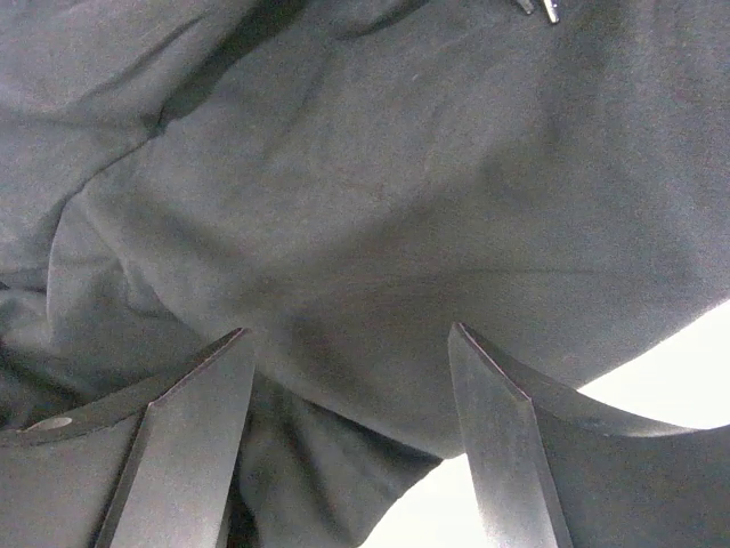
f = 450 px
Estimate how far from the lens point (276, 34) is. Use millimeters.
172 millimeters

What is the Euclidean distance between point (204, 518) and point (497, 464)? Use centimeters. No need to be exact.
7 centimeters

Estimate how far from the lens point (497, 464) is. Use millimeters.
96 millimeters

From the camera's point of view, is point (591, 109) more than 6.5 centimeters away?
Yes

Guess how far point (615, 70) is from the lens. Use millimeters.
141 millimeters

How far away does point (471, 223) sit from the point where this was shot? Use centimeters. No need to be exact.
17 centimeters

